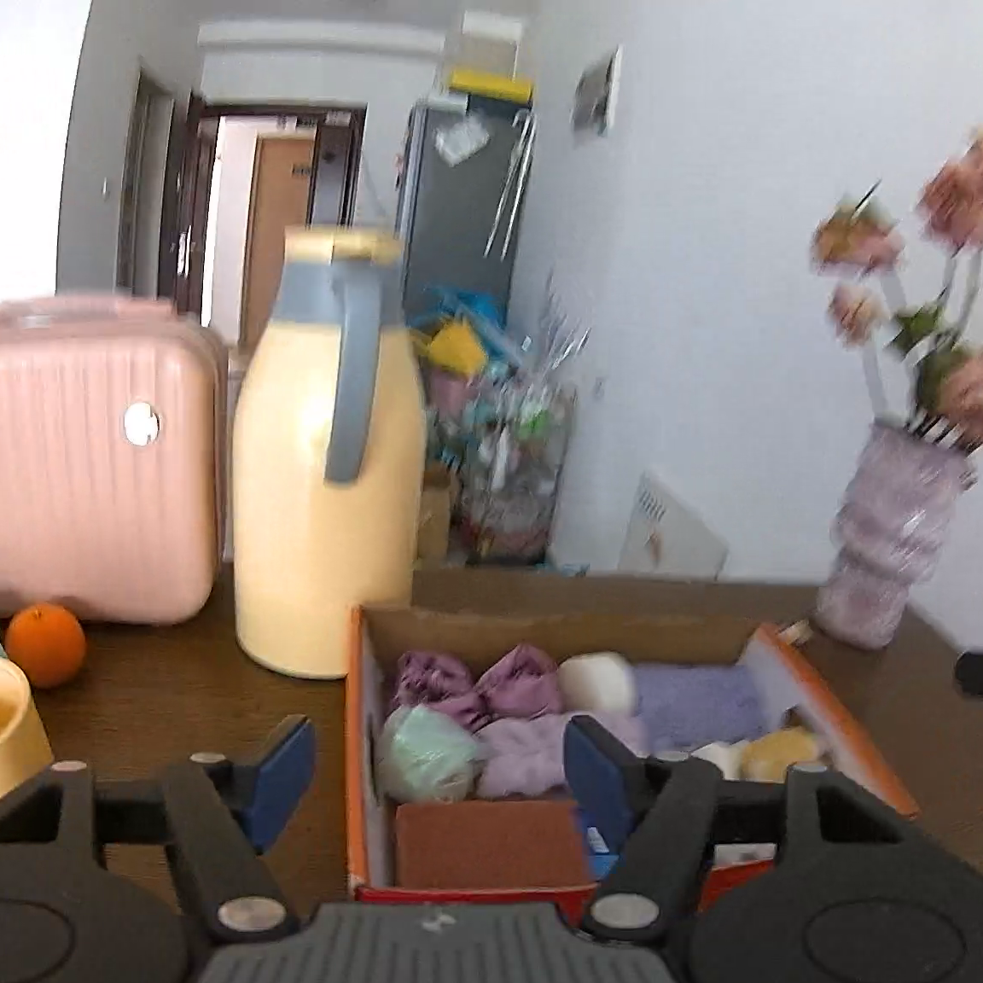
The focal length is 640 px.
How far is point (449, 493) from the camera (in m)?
2.164
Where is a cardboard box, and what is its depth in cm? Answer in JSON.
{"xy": [363, 724], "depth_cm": 33.9}
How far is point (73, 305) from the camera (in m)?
0.401
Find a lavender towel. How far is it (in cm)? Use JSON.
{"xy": [697, 705], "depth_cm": 42.2}
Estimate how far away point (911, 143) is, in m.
0.604
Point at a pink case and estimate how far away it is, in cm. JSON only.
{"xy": [45, 459], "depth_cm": 38.1}
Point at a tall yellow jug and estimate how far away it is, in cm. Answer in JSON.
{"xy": [317, 479], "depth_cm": 38.6}
